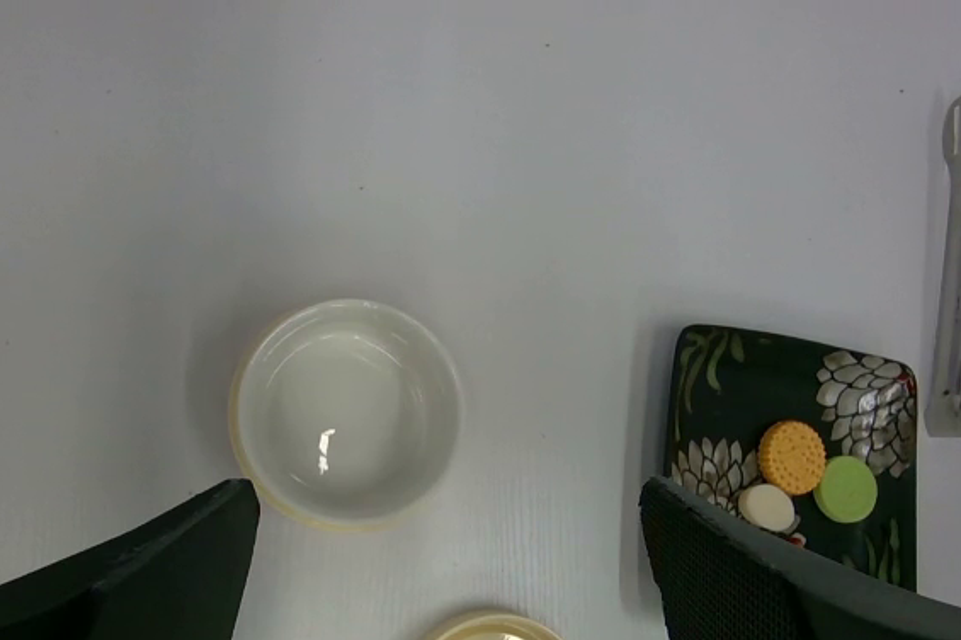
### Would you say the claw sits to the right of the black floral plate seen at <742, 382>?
No

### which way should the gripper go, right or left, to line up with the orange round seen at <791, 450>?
right

